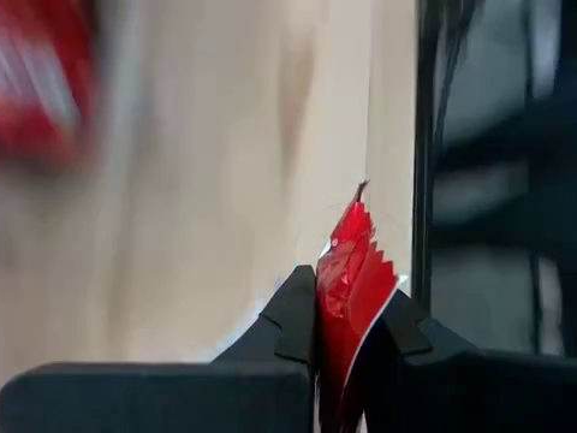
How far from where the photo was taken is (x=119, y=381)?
0.035 m

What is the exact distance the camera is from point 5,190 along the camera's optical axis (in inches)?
8.08

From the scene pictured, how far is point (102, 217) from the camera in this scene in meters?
0.224

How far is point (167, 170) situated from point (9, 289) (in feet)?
0.343

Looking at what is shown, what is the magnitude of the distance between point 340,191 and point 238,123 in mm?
92

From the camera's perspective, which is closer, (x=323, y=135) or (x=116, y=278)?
(x=116, y=278)

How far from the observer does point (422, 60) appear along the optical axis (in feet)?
1.156

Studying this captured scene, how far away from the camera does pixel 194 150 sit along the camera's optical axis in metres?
0.252

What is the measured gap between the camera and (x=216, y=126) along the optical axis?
0.260m

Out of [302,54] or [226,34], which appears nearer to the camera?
[226,34]

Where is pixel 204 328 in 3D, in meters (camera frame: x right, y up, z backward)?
(-0.052, -0.070, -0.242)

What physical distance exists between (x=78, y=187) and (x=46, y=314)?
0.232ft

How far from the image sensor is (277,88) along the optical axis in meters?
0.283

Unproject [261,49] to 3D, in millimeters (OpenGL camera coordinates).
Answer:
(-20, 120, -281)

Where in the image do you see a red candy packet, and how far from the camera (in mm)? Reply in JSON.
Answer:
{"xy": [352, 279], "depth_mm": 81}

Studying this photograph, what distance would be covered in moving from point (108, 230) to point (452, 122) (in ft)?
1.068

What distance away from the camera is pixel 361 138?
1.024 feet

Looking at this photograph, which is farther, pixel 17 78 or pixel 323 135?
pixel 323 135
